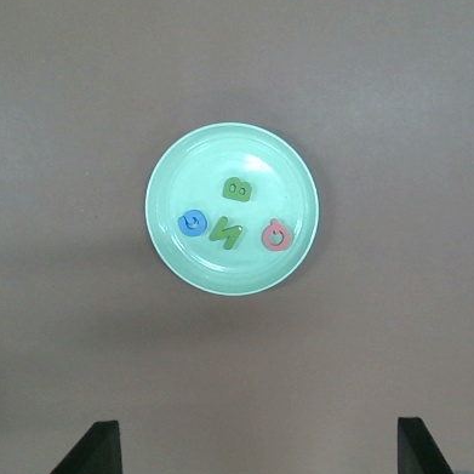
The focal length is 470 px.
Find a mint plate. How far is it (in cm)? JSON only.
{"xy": [233, 267], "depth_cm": 56.9}
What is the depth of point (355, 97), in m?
0.538
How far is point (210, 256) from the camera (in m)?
0.566
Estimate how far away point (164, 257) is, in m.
0.547
